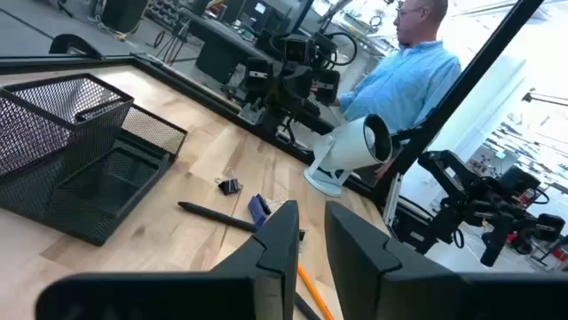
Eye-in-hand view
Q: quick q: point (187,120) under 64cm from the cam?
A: Yes.
